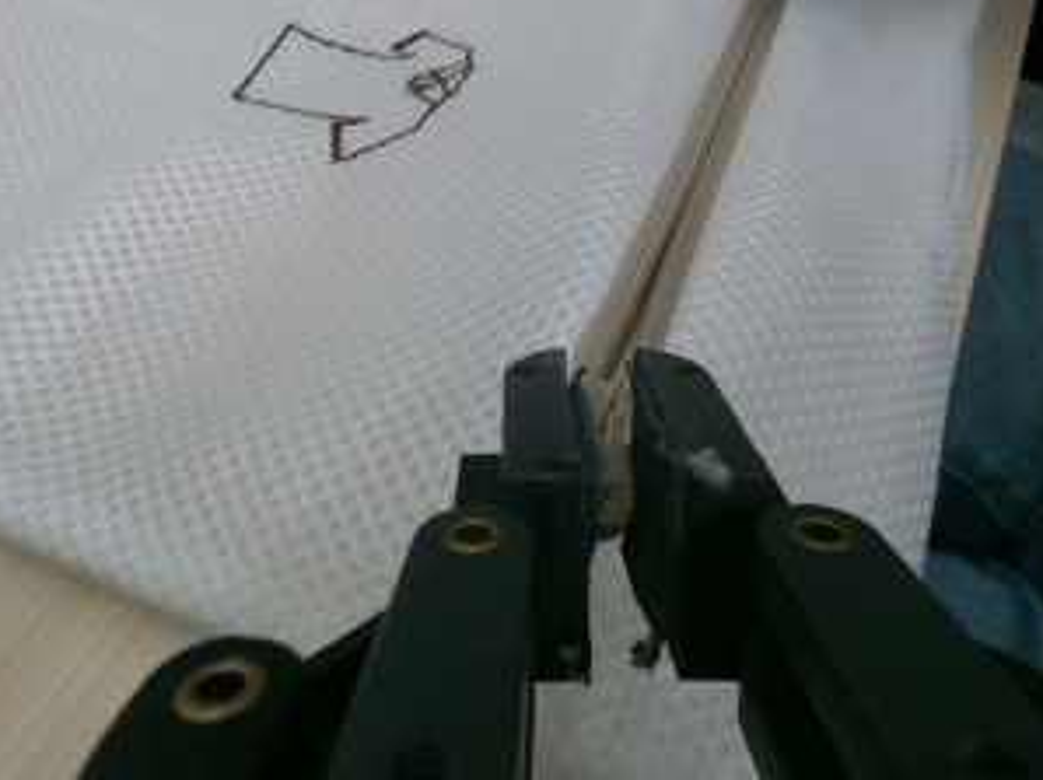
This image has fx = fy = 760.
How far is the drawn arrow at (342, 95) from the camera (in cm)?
21.7
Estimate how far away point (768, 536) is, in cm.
7.0
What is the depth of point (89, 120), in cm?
20.6
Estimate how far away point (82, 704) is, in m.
0.13
